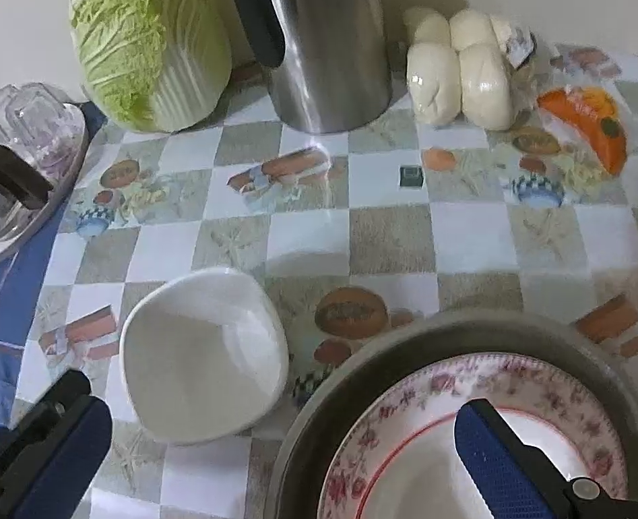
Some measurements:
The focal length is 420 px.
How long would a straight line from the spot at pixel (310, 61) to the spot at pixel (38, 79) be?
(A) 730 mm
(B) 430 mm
(B) 430 mm

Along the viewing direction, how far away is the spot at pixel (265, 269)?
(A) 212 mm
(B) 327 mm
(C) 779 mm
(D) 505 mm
(B) 327 mm

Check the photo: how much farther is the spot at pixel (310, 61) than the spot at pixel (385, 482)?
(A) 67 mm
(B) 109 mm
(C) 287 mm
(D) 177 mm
(B) 109 mm

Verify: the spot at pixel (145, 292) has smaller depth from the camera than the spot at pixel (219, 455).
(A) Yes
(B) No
(B) No

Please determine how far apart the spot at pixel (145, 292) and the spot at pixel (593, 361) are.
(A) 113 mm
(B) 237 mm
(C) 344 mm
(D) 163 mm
(C) 344 mm

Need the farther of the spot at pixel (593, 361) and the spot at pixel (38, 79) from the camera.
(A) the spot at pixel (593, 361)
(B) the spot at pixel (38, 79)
(B) the spot at pixel (38, 79)

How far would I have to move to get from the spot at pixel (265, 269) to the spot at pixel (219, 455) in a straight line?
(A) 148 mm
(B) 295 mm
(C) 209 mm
(A) 148 mm

